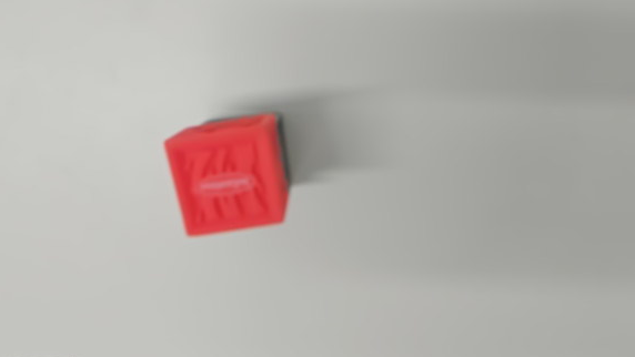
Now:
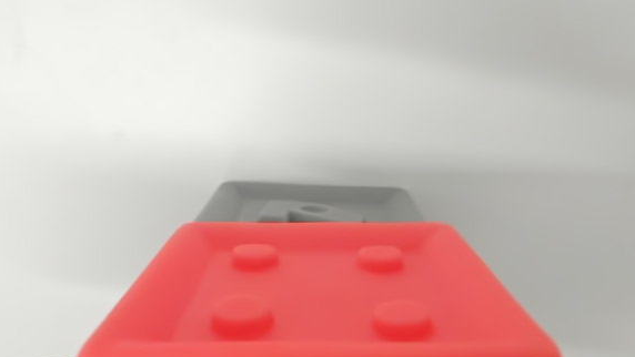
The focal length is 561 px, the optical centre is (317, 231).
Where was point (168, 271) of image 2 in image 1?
[182, 134]
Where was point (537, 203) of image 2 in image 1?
[334, 108]
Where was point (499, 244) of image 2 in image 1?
[323, 129]
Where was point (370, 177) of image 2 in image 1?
[263, 110]
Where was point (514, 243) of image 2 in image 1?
[329, 127]
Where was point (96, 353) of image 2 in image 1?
[167, 144]
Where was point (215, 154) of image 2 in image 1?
[199, 111]
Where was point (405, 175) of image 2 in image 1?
[278, 106]
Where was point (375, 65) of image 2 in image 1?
[255, 63]
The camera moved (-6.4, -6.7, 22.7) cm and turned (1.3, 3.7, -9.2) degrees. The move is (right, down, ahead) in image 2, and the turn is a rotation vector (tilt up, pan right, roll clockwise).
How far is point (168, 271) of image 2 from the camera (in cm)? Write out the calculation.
Match in image 1: (182, 134)
Lens distortion: small
Corrected for the turn = (182, 134) rotated by (-1.3, -3.7, 9.2) degrees = (160, 122)
Shift in y = 122 - 271 = -149 px
Pixels from centre = 122 - 231 = -109 px
Depth = (focal length * move down - pixels from centre * move ahead) / shift = (561 * (-6.7) - (-109) * 22.7) / (-149) = (-3758.7 - (-2474.3)) / (-149) = -1284.4 / (-149) = 8.6 cm
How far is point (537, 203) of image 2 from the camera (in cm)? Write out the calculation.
Match in image 1: (334, 108)
Lens distortion: small
Corrected for the turn = (334, 108) rotated by (-1.3, -3.7, 9.2) degrees = (316, 123)
Shift in x = 316 - 537 = -221 px
Pixels from centre = 316 - 317 = -1 px
Depth = (focal length * move right - pixels from centre * move ahead) / shift = (561 * (-6.4) - (-1) * 22.7) / (-221) = (-3590.4 - (-22.7)) / (-221) = -3567.7 / (-221) = 16.1 cm
